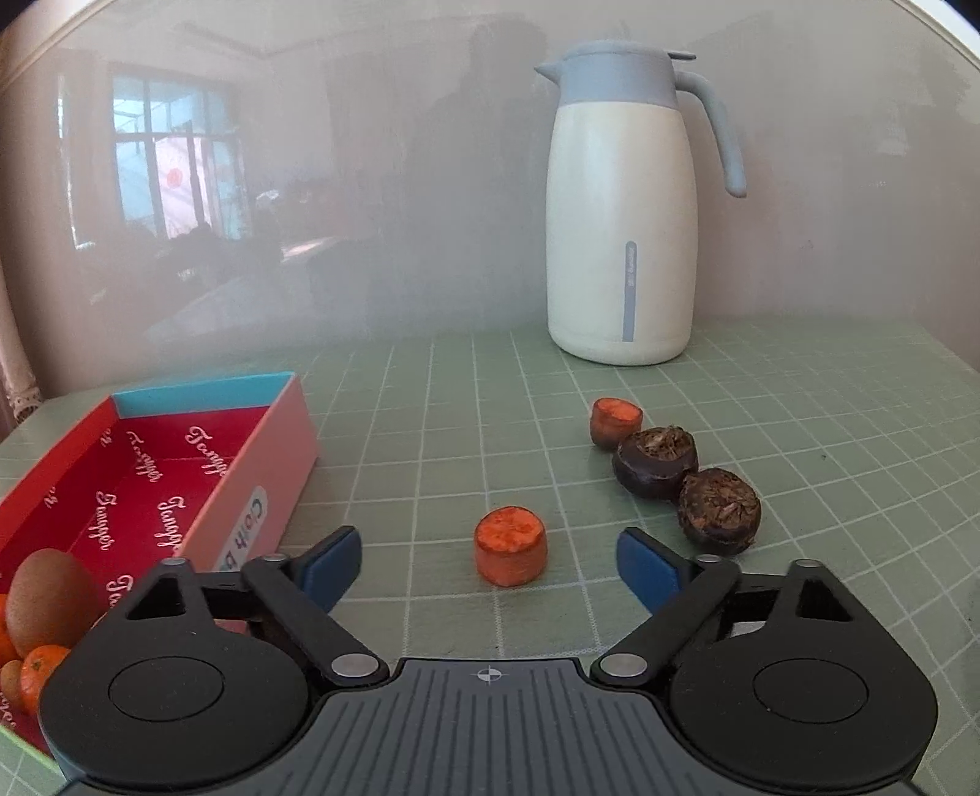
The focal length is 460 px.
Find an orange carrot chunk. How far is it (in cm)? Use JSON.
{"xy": [508, 540], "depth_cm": 17.5}
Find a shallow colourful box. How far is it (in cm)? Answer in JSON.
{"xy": [199, 471], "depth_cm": 25.8}
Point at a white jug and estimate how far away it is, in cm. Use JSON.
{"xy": [620, 222], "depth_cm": 29.5}
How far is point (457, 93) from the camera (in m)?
0.34
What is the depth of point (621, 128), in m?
0.27
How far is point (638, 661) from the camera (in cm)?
6.1
